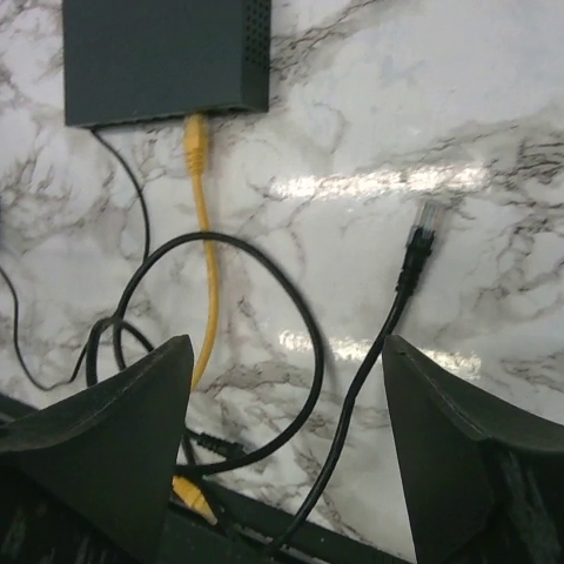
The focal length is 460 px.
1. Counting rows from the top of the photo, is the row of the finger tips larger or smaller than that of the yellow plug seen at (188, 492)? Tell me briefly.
The row number is smaller for the finger tips.
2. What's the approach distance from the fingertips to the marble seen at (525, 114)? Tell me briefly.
About 9.6 centimetres.
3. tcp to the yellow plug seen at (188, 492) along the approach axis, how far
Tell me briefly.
Around 1.6 centimetres forward.
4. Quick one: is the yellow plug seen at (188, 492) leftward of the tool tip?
yep
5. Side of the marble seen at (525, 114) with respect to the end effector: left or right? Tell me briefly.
right
